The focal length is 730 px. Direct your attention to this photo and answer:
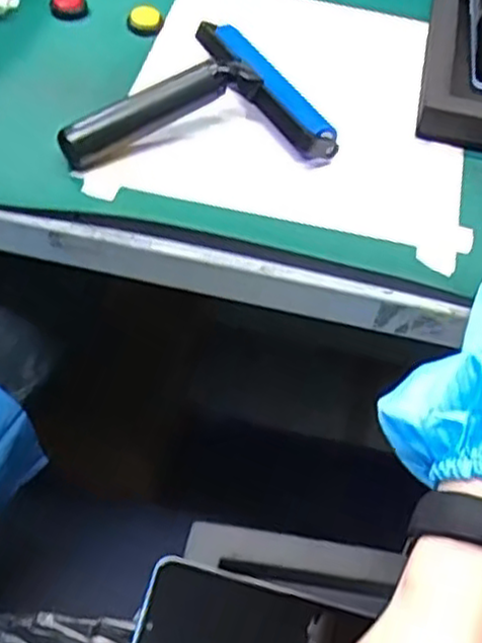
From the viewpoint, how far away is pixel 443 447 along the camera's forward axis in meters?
0.35

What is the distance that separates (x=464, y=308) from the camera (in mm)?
471

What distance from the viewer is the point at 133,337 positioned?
88.0 centimetres

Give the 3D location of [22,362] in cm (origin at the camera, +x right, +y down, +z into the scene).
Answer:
(-18.2, 3.5, 61.7)

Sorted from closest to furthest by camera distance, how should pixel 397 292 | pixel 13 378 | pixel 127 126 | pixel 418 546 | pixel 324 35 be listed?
pixel 418 546 → pixel 397 292 → pixel 127 126 → pixel 13 378 → pixel 324 35

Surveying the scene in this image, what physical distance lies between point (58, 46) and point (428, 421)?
1.576 ft

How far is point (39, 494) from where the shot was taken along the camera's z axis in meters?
1.00

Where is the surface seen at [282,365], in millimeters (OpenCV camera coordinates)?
(51, 54, 882)

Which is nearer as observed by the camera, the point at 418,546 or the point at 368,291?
the point at 418,546

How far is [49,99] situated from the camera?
590 mm

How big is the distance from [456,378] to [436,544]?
0.264 ft

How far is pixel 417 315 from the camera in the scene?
18.87 inches

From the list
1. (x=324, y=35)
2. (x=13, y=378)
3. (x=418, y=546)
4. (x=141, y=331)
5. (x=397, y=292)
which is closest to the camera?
(x=418, y=546)

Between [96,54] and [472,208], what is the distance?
338mm

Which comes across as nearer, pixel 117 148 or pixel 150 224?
pixel 150 224

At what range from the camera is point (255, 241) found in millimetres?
480

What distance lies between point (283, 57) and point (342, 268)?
0.42 m

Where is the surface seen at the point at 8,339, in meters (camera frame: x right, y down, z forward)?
(-0.191, 0.016, 0.610)

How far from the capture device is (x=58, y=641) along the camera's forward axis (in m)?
0.44

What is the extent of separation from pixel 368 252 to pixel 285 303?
67mm

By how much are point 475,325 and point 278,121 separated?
0.24 m

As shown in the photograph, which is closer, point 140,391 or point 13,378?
point 13,378

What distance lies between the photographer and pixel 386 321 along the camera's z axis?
494mm
